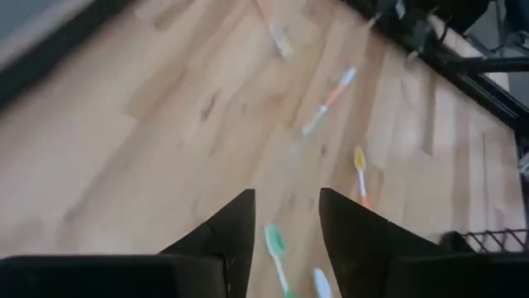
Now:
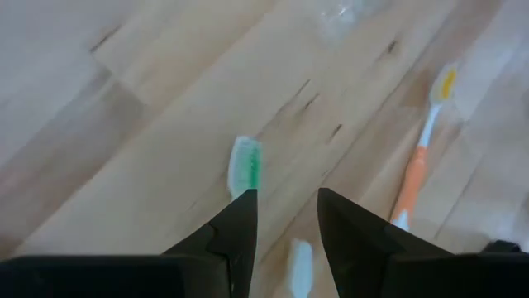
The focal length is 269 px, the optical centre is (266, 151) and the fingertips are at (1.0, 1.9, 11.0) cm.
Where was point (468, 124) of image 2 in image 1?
[386, 170]
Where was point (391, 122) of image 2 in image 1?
[339, 187]
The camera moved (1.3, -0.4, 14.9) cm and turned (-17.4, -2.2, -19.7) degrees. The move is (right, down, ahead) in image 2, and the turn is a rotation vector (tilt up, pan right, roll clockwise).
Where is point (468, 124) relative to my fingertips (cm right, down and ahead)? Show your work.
In image 1: (386, 170)
Lens distortion: small
Corrected for the turn = (386, 170) rotated by (17.4, 2.2, 19.7) degrees = (399, 131)
Shift in x = 399 − 468 = -69 px
Pixels from centre = 399 − 266 = 133 px
Depth = (focal length × move right − pixels from centre × move ahead) / shift = (269 × 1.3 − 133 × 14.9) / (-69) = (349.7 − 1981.7) / (-69) = -1632 / (-69) = 23.7 cm
Right of the camera ≈ 18.1 cm
Down from the camera ≈ -2.4 cm
From the fingertips = (right, down, depth) − fingertips = (18.1, -2.4, 23.7) − (1.0, 1.9, 11.0) = (17.1, -4.3, 12.7) cm
Would the fingertips close on that exact spot? no
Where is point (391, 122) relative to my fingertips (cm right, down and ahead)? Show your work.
In image 1: (339, 187)
Lens distortion: small
Corrected for the turn = (339, 187) rotated by (17.4, 2.2, 19.7) degrees = (347, 131)
Shift in x = 347 − 391 = -44 px
Pixels from centre = 347 − 266 = 81 px
Depth = (focal length × move right − pixels from centre × move ahead) / shift = (269 × 1.3 − 81 × 14.9) / (-44) = (349.7 − 1206.9) / (-44) = -857.2 / (-44) = 19.5 cm
Right of the camera ≈ 9.2 cm
Down from the camera ≈ -2.2 cm
From the fingertips = (right, down, depth) − fingertips = (9.2, -2.2, 19.5) − (1.0, 1.9, 11.0) = (8.2, -4.1, 8.5) cm
Would the fingertips close on that exact spot? no
